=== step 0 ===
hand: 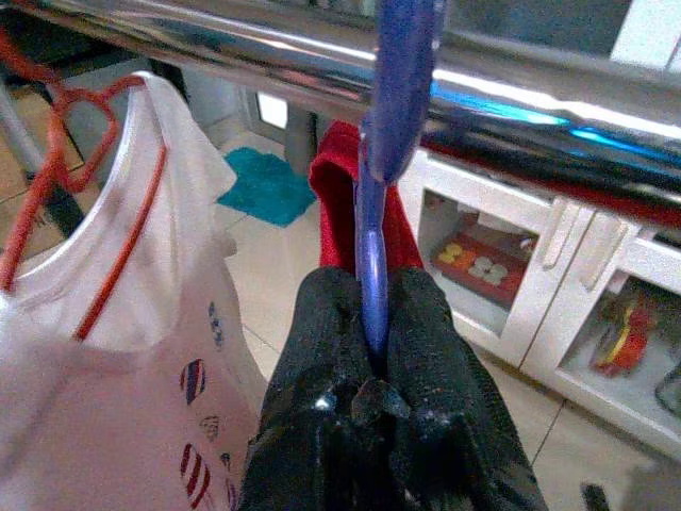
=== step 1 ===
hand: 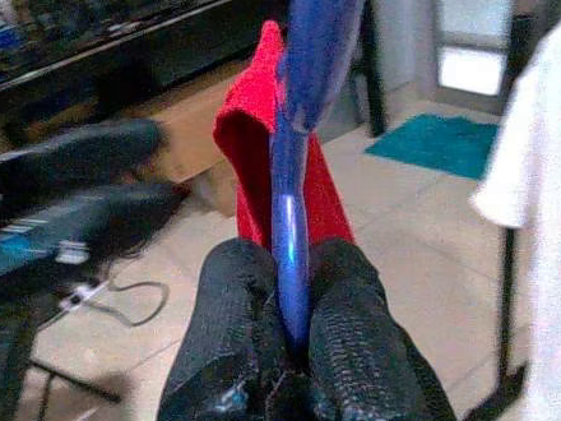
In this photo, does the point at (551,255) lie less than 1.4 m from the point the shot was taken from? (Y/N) Y
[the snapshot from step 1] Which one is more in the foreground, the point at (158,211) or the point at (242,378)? The point at (242,378).
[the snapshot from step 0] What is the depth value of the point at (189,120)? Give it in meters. Looks like 0.392 m.
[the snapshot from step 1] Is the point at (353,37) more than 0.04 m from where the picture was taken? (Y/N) Y
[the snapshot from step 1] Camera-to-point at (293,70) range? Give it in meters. Estimated at 0.062 m.
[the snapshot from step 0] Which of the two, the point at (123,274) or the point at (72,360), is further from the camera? I'd go with the point at (123,274).
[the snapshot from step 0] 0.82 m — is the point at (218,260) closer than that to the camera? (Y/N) Y
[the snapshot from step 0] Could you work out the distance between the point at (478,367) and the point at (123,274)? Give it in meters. The distance is about 0.298 m.
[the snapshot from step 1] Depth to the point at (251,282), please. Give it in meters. Maybe 0.076 m.
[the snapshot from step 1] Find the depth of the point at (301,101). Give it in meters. The depth is 0.065 m.
